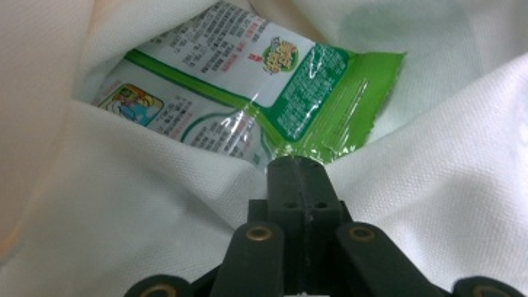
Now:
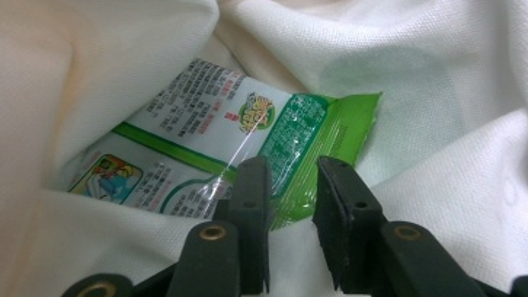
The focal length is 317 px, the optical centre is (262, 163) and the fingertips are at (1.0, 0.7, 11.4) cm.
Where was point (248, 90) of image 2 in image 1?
[272, 34]
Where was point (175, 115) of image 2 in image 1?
[198, 53]
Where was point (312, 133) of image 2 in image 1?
[331, 84]
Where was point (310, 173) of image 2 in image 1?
[327, 123]
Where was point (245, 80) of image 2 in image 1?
[269, 25]
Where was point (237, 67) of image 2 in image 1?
[258, 15]
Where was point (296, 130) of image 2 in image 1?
[316, 79]
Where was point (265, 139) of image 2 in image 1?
[287, 82]
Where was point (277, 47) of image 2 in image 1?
out of view
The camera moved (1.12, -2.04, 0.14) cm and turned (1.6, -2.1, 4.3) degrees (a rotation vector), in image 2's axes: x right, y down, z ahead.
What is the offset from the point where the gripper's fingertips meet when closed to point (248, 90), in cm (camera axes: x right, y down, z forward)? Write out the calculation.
In image 1: (272, 34)
Lens distortion: small
Without the rotation = (272, 34) rotated by (-1.6, 2.1, -4.3) degrees = (274, 43)
Parallax in y = 43 − 90 = -47 px
Pixels from centre = 43 − 163 = -120 px
Depth = (focal length × move down − pixels from centre × move ahead) / parallax = (317 × (-2.04) − (-120) × 0.14) / (-47) = (-646.68 − (-16.8)) / (-47) = -629.88 / (-47) = 13.4 cm
Right of the camera = (x − centre x) × depth / focal length = (248 − 262) × 13.4 / 317 = -0.6 cm
Down from the camera = (y − centre y) × depth / focal length = (90 − 163) × 13.4 / 317 = -3.1 cm
From the fingertips = (right, down, depth) − fingertips = (-0.6, -3.1, 13.4) − (1.0, 0.7, 11.4) = (-1.6, -3.8, 2.0) cm
Between the fingers? no
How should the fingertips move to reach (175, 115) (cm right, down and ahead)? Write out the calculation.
In image 1: (198, 53)
Lens distortion: small
Without the rotation = (198, 53) rotated by (-1.6, 2.1, -4.3) degrees = (203, 68)
Parallax in y = 68 − 115 = -47 px
Pixels from centre = 68 − 163 = -95 px
Depth = (focal length × move down − pixels from centre × move ahead) / parallax = (317 × (-2.04) − (-95) × 0.14) / (-47) = (-646.68 − (-13.3)) / (-47) = -633.38 / (-47) = 13.5 cm
Right of the camera = (x − centre x) × depth / focal length = (175 − 262) × 13.5 / 317 = -3.7 cm
Down from the camera = (y − centre y) × depth / focal length = (115 − 163) × 13.5 / 317 = -2.0 cm
From the fingertips = (right, down, depth) − fingertips = (-3.7, -2.0, 13.5) − (1.0, 0.7, 11.4) = (-4.7, -2.7, 2.1) cm
Between the fingers? no
